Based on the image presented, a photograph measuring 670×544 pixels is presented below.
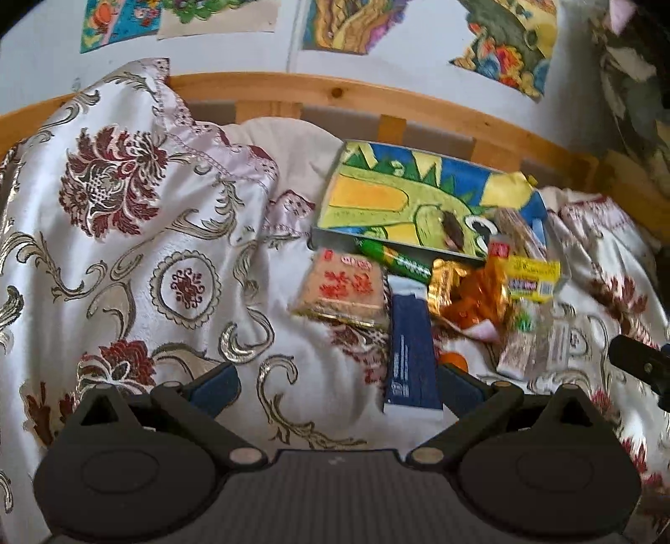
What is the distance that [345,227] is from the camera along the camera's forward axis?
0.407 meters

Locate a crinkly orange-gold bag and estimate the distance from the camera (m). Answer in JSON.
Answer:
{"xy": [468, 293], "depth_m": 0.298}

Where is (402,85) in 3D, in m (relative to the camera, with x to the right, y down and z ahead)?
(0.127, -0.404, 0.504)

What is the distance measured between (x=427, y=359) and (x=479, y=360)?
0.060 m

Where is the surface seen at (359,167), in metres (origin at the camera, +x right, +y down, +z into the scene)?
(0.037, -0.212, 0.502)

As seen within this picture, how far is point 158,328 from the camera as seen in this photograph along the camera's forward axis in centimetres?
19.4

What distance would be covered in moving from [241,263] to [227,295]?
42mm

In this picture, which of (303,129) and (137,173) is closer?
(137,173)

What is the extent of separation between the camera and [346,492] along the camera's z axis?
0.163 ft

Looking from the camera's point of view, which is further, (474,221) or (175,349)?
(474,221)

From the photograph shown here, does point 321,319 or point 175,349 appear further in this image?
point 321,319

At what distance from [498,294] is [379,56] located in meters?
0.500

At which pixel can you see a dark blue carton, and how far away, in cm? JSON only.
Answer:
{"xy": [413, 359], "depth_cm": 24.4}

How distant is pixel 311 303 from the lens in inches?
10.74

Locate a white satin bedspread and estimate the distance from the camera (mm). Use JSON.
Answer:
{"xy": [167, 260], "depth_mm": 237}

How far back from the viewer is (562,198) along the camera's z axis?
1.489ft

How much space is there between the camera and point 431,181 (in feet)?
1.613

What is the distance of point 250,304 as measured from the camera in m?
0.272

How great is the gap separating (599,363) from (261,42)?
2.367ft

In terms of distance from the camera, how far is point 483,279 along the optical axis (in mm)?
287
